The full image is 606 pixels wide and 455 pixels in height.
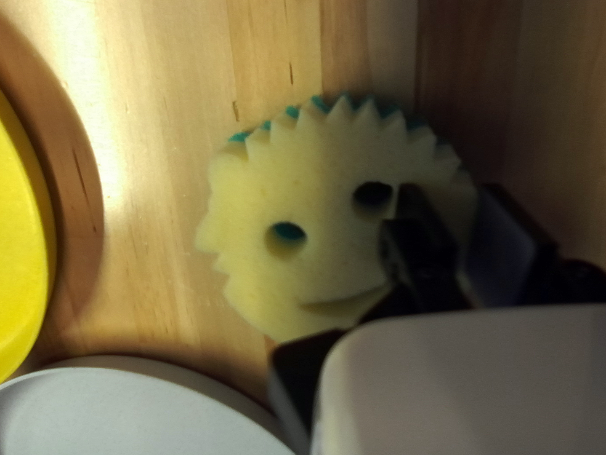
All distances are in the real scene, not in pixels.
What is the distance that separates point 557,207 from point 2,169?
0.243 metres

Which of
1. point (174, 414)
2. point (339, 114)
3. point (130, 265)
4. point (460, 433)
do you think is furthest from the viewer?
point (174, 414)

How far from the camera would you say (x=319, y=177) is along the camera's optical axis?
6.20 inches

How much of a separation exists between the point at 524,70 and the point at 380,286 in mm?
93

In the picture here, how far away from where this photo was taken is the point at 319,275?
169 mm

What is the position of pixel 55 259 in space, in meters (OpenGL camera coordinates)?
(-0.123, -0.016, -0.214)

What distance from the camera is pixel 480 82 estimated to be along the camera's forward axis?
0.556ft

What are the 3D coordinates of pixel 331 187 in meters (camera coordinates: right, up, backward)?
(0.010, 0.014, -0.159)

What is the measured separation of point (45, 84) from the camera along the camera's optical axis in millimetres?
185

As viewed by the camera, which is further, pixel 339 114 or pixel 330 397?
pixel 339 114

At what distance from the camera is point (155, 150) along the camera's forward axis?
0.193 m

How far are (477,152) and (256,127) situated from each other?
88 millimetres

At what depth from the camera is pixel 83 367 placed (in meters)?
0.223

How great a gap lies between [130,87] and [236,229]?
0.078 metres

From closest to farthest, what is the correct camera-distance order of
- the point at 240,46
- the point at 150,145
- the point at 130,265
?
the point at 240,46
the point at 150,145
the point at 130,265

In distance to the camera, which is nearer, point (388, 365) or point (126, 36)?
point (388, 365)

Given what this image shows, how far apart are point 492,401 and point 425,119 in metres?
0.129

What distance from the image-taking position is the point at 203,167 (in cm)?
19.4

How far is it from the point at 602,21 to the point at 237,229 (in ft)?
0.469

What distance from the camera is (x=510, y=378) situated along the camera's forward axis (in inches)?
2.76

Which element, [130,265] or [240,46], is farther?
[130,265]

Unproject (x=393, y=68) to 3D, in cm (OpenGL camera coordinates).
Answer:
(3.3, 6.0, -17.0)

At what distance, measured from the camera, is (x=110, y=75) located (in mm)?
181
